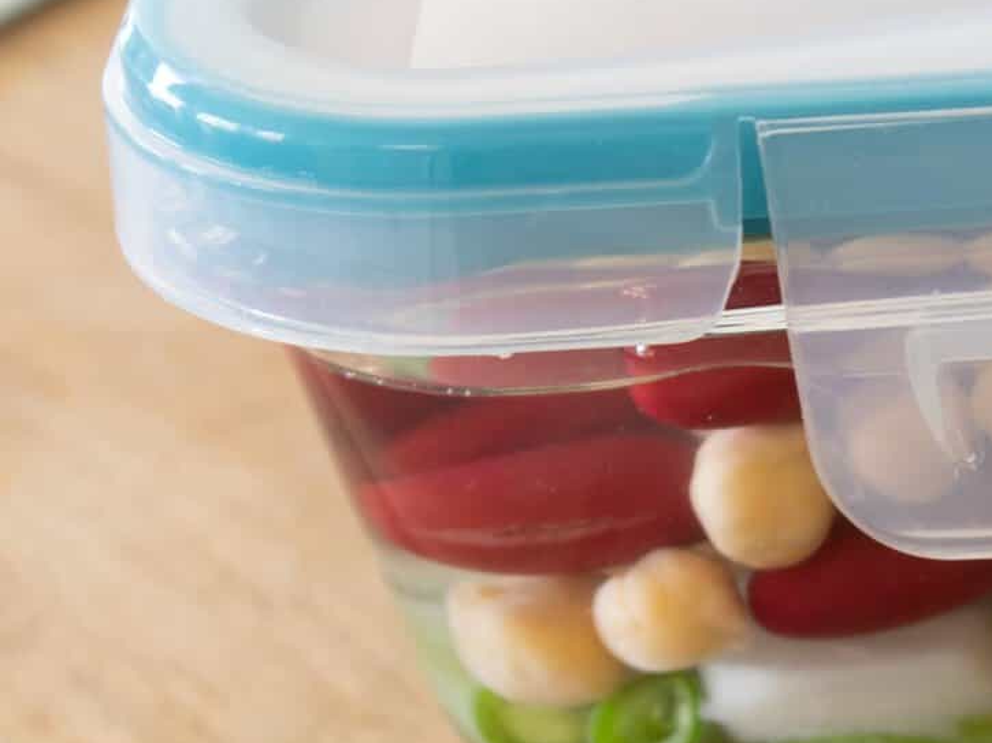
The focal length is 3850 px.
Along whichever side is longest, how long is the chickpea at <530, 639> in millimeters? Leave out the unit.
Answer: 14
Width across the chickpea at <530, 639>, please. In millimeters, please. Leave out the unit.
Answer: 10
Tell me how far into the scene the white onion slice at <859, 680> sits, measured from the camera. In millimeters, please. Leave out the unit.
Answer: 269
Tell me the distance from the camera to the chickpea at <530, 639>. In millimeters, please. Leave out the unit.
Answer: 270
